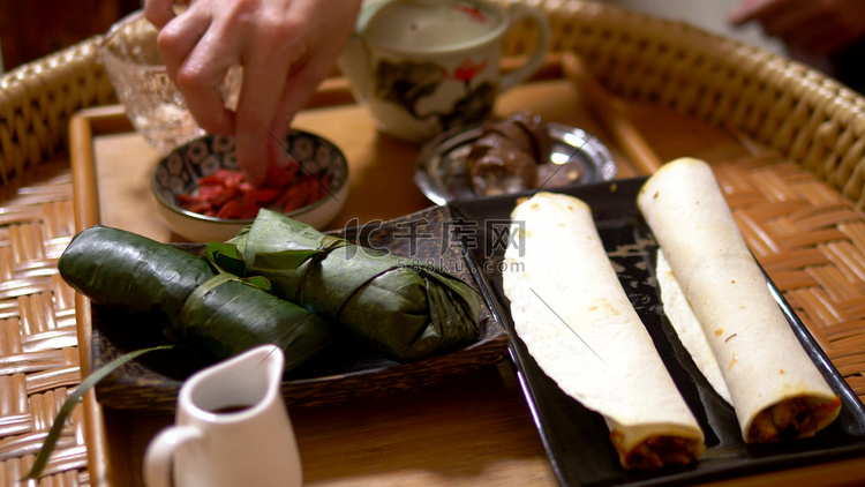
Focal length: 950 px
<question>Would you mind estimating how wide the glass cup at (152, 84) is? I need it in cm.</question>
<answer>7.5 cm</answer>
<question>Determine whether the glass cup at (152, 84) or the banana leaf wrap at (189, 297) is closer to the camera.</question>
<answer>the banana leaf wrap</answer>
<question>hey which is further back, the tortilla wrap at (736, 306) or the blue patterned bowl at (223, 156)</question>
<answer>the blue patterned bowl</answer>
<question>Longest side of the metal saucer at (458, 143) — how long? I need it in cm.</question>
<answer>10.8 cm</answer>
